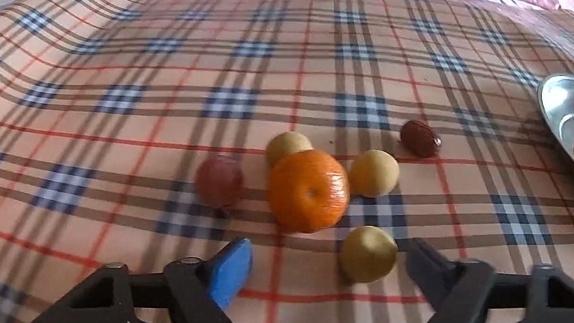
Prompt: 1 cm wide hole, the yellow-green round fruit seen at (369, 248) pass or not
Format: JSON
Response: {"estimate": false}

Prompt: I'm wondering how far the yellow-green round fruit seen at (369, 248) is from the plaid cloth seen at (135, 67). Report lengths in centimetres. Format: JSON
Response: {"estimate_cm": 27.2}

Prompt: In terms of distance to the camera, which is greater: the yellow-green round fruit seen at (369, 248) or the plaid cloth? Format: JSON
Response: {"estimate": "plaid cloth"}

